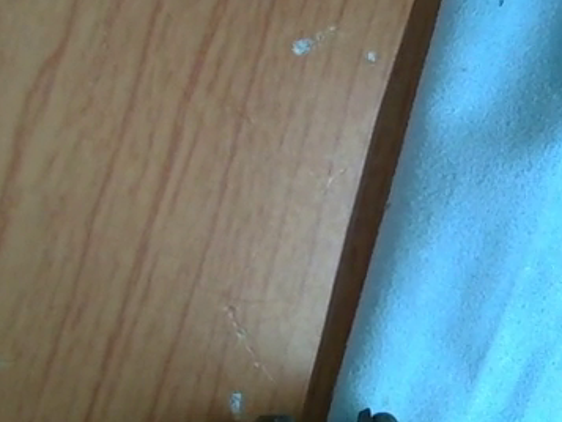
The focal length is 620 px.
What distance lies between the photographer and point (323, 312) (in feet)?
0.329

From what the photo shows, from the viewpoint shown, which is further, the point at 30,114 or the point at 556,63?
the point at 556,63

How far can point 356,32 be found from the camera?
0.339ft

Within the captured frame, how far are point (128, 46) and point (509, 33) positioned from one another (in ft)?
0.212

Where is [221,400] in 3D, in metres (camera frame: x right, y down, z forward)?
(-0.009, 0.029, 0.094)

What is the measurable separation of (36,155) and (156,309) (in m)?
0.027

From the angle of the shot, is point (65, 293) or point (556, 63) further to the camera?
point (556, 63)

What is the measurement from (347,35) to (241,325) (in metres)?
0.050

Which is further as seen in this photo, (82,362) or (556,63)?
(556,63)

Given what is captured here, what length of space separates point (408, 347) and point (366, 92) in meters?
0.043

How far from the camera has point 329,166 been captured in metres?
0.101

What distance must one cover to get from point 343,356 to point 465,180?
1.41 inches

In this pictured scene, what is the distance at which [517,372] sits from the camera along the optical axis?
0.108 m

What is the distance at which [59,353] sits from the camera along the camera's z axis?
87 mm

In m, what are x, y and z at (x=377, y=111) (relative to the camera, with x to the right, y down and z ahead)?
(0.016, -0.017, 0.104)

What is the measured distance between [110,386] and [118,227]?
2.3 centimetres

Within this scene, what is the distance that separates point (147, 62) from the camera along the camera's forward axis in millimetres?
92

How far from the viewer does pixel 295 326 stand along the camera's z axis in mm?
99

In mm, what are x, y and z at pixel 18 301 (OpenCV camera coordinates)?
(-36, 12, 85)

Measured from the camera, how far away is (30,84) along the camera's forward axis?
86 mm

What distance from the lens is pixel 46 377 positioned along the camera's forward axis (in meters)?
0.086
